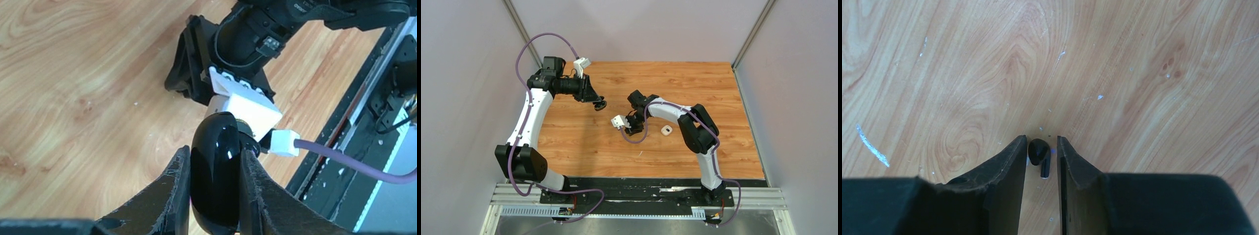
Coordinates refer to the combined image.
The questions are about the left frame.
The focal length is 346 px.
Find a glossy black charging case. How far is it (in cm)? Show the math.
Position in the image: (217, 180)
Edges: (203, 229), (234, 116)
Size in pixels = sqrt((234 - 203)^2 + (229 - 116)^2) = 117 px
Actual size ≈ 4.7 cm
Depth = focal length * actual size / size in pixels = 346 * 4.7 / 117 = 13.9 cm
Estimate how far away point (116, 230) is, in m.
0.070
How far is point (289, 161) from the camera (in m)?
0.506
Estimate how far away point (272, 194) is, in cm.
10.0
